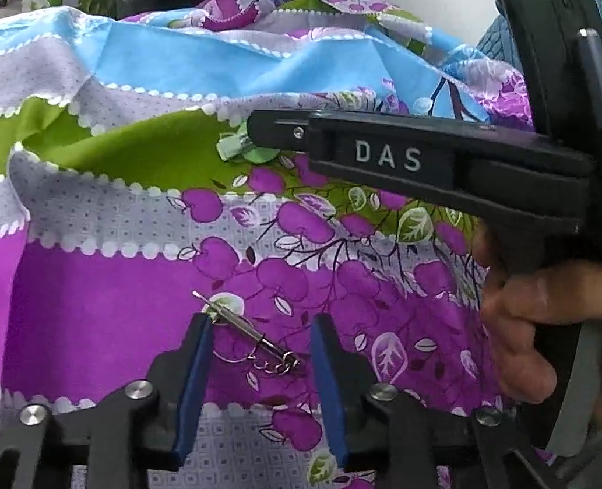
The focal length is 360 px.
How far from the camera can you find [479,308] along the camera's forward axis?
185mm

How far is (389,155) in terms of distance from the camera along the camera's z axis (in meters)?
0.090

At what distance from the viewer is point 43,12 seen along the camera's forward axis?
187mm

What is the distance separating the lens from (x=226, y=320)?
0.132 m

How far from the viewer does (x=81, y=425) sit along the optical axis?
63 mm

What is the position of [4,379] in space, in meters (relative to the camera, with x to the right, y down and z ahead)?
(-0.089, 0.043, 0.076)

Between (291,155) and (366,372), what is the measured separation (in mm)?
132

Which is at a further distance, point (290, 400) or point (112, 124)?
point (112, 124)

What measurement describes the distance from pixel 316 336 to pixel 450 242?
0.123 m

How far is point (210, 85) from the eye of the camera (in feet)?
0.646

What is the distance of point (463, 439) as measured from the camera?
68 millimetres

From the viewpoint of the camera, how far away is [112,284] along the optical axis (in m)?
0.122

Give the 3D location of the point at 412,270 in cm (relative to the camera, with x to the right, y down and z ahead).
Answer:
(5.6, 1.3, 17.5)

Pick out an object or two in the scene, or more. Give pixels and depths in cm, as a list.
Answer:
- patterned bedsheet (125, 291): 12.2 cm

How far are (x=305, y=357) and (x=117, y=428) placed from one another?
0.277 feet

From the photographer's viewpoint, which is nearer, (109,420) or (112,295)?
(109,420)

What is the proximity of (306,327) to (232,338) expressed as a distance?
0.031m

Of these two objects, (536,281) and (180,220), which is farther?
(180,220)
